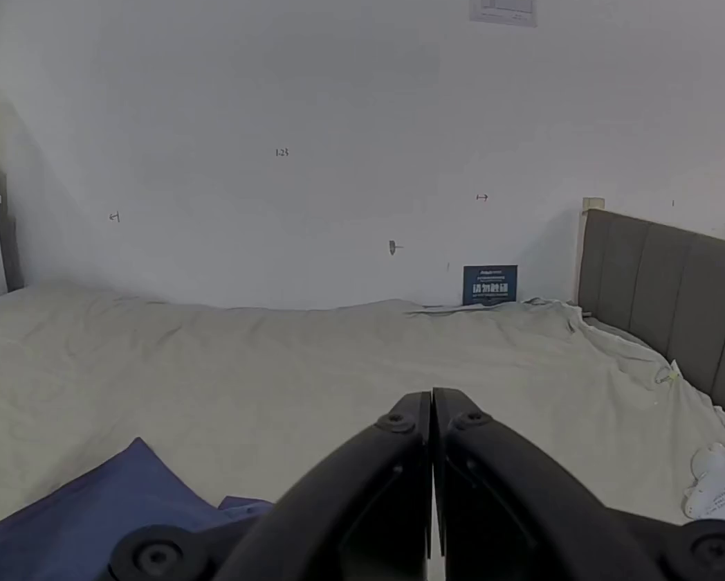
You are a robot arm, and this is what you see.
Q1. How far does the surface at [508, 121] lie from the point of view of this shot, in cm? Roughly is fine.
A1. 106 centimeters

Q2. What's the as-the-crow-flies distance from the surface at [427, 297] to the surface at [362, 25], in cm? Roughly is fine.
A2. 88 centimeters

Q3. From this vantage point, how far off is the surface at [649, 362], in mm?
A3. 643 millimeters

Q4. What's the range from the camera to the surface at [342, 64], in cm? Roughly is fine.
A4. 105 centimeters

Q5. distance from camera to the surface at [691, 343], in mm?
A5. 560 millimeters

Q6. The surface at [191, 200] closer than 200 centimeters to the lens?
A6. yep

